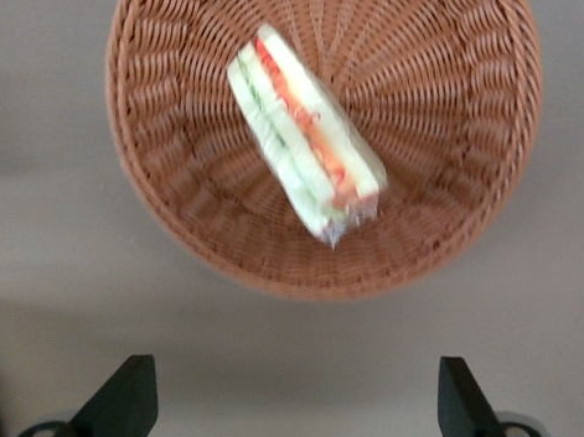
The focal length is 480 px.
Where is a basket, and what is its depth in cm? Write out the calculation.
Position in the image: (456, 56)
Opposite edges: (108, 102), (539, 102)
Size in the image = 539 - 108 = 431 px
True size: about 29.0 cm
Distance from the camera = focal length * true size / size in the image = 480 * 29.0 / 431 = 32.3 cm
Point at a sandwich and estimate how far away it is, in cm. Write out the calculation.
Position in the image: (305, 136)
Opposite edges: (266, 159), (339, 105)
Size in the image = sqrt((339 - 266)^2 + (159 - 105)^2) = 91 px
True size: about 5.7 cm
Distance from the camera = focal length * true size / size in the image = 480 * 5.7 / 91 = 30.1 cm
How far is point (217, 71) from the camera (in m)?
0.355
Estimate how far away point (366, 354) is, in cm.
46.3
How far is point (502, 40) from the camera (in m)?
0.319
